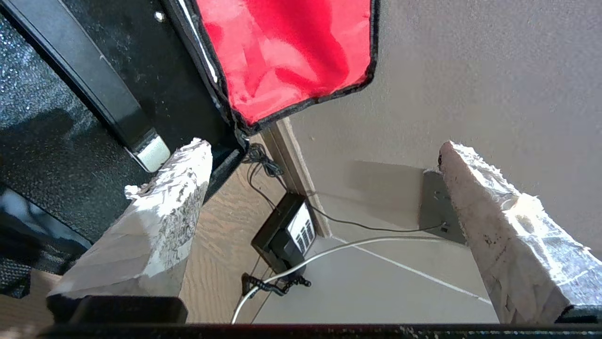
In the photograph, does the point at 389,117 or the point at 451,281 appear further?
the point at 451,281

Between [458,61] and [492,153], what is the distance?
13.3cm

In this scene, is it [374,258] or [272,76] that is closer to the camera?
[272,76]

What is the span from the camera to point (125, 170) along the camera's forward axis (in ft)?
0.86

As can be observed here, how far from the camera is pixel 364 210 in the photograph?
2.159 feet

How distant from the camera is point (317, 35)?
30.9 cm

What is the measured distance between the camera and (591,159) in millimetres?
306

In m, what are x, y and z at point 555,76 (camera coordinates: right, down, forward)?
(0.233, -0.085, 0.269)

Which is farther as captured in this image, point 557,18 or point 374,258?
point 374,258

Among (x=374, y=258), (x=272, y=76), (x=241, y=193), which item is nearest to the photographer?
(x=272, y=76)

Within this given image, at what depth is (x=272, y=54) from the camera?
12.39 inches

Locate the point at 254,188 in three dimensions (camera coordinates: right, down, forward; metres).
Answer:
(-0.096, 0.038, 0.655)

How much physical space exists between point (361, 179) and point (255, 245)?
0.30 m

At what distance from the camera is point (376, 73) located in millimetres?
371

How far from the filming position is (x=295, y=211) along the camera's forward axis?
0.73 meters

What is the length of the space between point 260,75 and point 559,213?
410 mm

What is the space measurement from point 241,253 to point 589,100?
623mm

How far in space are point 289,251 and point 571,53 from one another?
0.60 m

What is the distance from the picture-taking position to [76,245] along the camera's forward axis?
0.25m

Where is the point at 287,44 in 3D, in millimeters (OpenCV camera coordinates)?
(-12, -131, 313)

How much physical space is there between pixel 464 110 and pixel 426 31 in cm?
10.3

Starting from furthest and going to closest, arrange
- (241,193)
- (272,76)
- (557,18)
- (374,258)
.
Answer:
1. (374,258)
2. (241,193)
3. (272,76)
4. (557,18)

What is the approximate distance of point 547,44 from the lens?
0.25 m
